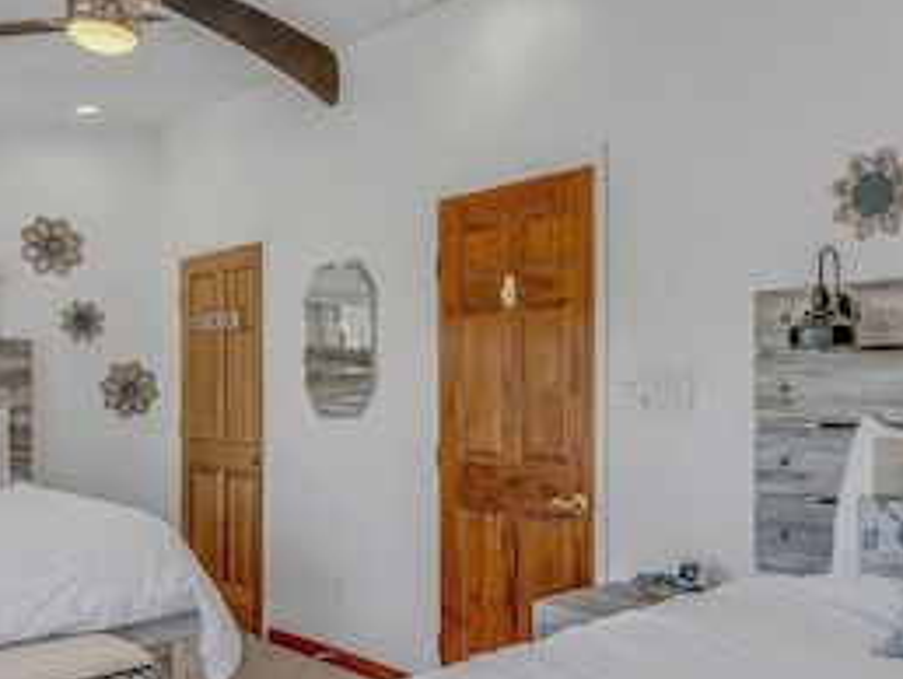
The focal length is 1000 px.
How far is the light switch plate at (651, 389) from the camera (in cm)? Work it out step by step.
Edge pixels: (617, 388), (695, 388)
Real size ≈ 24.9 cm
Size in the image = 695 − 617 = 78 px
Depth = focal length × real size ÷ size in the image = 1000 × 24.9 ÷ 78 = 319.2 cm
